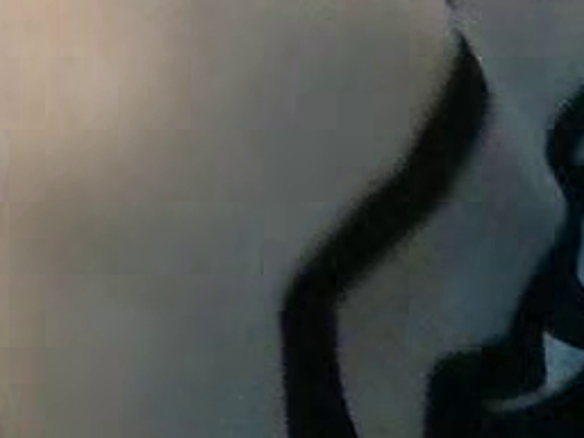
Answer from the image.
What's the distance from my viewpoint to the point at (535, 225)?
Close to 3.4 in.
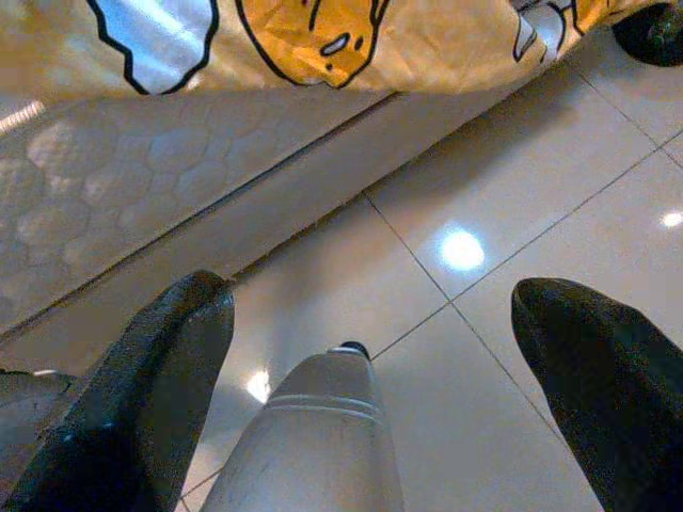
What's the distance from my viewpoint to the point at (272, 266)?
Close to 29.5 in.
